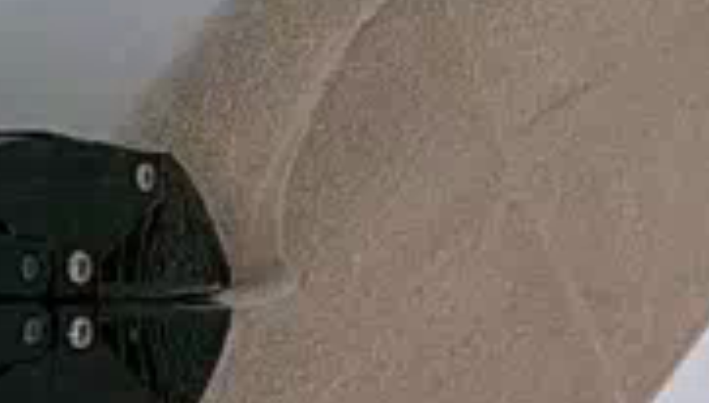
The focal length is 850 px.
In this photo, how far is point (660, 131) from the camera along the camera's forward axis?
0.43 meters

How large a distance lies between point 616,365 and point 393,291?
151mm

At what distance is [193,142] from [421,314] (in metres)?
0.11

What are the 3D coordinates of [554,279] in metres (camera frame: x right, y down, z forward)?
(0.092, 0.036, 0.383)

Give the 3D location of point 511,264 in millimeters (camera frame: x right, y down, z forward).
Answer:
(68, 27, 365)

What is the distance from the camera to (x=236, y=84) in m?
0.29

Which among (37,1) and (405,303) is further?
(405,303)

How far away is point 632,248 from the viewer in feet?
1.37

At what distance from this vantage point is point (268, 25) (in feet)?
0.97

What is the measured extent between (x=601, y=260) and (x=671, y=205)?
0.07 m

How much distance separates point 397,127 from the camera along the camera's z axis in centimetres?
32.6

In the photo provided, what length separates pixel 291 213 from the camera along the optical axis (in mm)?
305

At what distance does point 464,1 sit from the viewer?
342 millimetres

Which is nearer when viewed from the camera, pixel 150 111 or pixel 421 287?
pixel 150 111

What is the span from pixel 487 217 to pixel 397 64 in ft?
0.25

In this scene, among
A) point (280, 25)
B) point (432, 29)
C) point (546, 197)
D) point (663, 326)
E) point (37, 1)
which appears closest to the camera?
point (37, 1)

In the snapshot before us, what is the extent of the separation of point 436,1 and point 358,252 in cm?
10.2

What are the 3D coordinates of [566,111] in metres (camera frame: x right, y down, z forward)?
(0.096, -0.041, 0.382)

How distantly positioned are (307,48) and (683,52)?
0.23 metres

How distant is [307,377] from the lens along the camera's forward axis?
1.016 ft

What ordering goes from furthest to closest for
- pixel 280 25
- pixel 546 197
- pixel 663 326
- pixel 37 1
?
pixel 663 326, pixel 546 197, pixel 280 25, pixel 37 1

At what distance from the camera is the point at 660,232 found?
0.43 m

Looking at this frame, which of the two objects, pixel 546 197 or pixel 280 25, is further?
pixel 546 197
